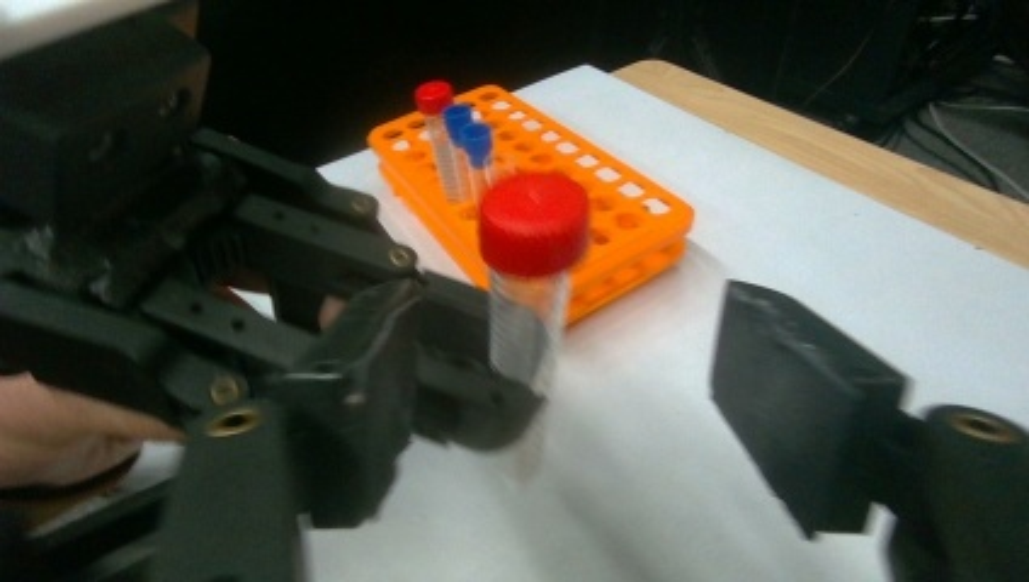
Going straight from the red cap at pixel (535, 209) to the orange rack at pixel (641, 217) covers 22.8 cm.
From the image, the width of the red cap at pixel (535, 209) is estimated at 2.0 cm.
From the camera's viewpoint, the farther of the red cap at pixel (535, 209) and the orange rack at pixel (641, 217) is the orange rack.
